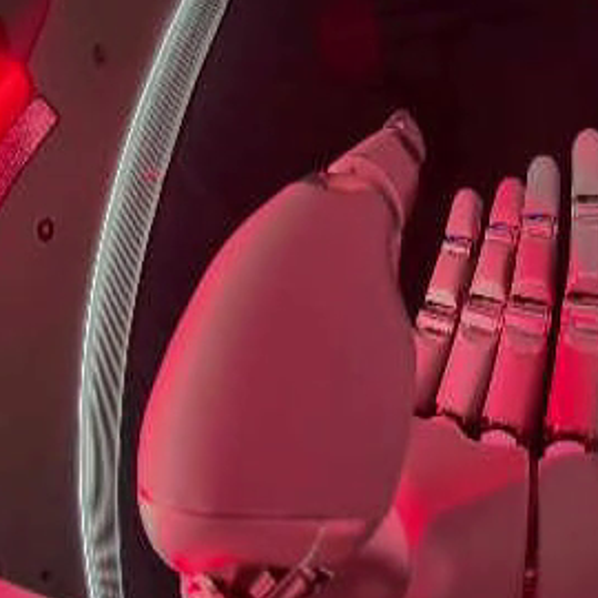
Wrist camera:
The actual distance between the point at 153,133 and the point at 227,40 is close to 505 mm.
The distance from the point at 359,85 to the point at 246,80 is 548 mm.
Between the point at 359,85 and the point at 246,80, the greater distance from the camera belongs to the point at 246,80.
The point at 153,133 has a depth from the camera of 1290 mm.
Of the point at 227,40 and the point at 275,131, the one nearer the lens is the point at 275,131.
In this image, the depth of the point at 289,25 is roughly 976 mm.
